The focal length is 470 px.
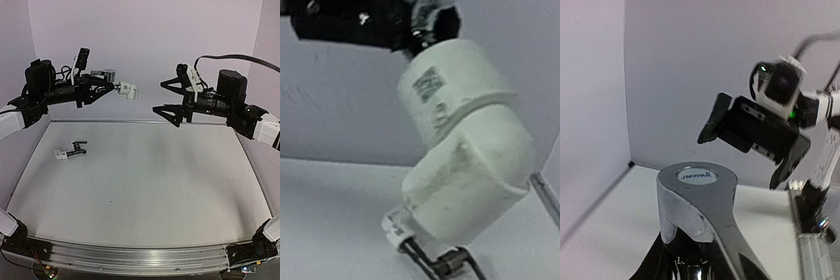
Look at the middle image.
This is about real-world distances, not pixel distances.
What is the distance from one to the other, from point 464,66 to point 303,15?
0.10m

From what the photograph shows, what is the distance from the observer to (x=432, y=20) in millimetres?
182

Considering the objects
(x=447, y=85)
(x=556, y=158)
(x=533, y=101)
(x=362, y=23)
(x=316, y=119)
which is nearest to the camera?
(x=447, y=85)

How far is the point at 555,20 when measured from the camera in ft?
2.49

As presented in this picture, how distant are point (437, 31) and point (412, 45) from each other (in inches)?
0.45

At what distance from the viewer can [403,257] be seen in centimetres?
66.1

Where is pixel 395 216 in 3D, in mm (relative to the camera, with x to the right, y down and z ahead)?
(-36, 110, 672)

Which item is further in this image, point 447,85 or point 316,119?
point 316,119

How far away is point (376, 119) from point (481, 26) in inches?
9.28

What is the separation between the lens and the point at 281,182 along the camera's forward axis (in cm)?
73.0

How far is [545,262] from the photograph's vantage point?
0.72 metres

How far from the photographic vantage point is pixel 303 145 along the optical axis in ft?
2.64

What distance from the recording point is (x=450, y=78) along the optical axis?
0.518 ft

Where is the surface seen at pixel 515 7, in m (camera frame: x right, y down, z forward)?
(0.154, -0.215, 0.732)

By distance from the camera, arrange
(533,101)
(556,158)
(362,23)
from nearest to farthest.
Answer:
(362,23)
(533,101)
(556,158)

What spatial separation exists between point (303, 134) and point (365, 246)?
238 millimetres

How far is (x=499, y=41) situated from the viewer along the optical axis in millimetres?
763

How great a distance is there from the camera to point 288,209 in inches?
26.88

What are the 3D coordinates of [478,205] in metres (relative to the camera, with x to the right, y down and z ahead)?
(0.018, 0.021, 0.146)

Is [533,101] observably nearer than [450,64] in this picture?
No

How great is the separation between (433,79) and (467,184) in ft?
0.13
